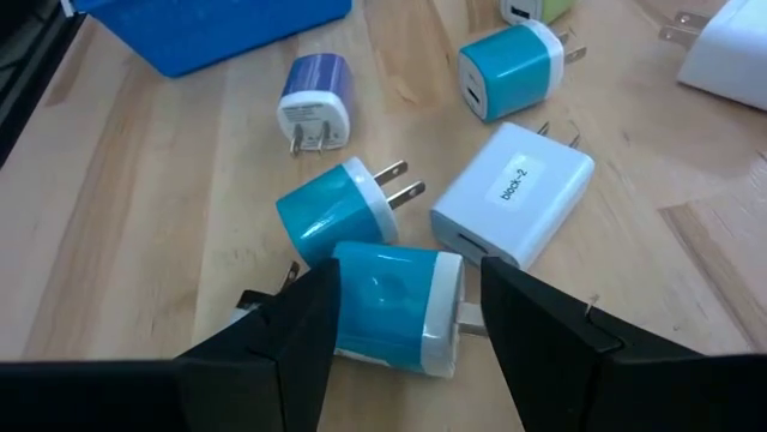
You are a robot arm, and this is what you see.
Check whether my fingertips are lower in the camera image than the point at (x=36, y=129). Yes
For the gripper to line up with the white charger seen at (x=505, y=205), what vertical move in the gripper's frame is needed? 1.4 cm up
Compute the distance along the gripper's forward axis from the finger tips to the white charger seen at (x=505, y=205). Approximately 2.3 cm
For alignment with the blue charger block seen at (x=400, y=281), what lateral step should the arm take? 0.5 cm left
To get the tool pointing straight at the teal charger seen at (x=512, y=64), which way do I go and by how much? 4.2 cm right and 5.7 cm up
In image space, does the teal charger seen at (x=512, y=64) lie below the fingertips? No
